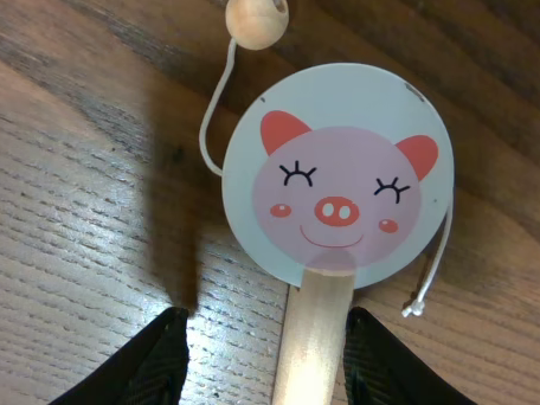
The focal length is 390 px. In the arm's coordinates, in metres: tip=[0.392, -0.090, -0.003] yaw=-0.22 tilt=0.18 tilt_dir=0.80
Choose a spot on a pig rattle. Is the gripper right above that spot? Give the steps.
Pig rattle: pixel (336, 173)
Spot straight below the gripper: (253, 310)
Offset right in the picture ≈ 0.016 m
Offset up in the picture ≈ 0.042 m
Picture right, in the arm's axes = (cos(yaw), sin(yaw)) = (cos(-0.22), sin(-0.22)) = (0.976, -0.218)
Picture up, in the arm's axes = (-sin(yaw), cos(yaw)) = (0.218, 0.976)
Move = offset right × picture right + offset up × picture up = 0.016 × (0.976, -0.218) + 0.042 × (0.218, 0.976) = (0.025, 0.038) m
New position = tip + move = (0.392, -0.090) + (0.025, 0.038) = (0.417, -0.052) m
Distance to move = √(0.025² + 0.038²) = 0.045 m
Lined up (within 0.02 m)? 0.045 ≥ 0.02, so no
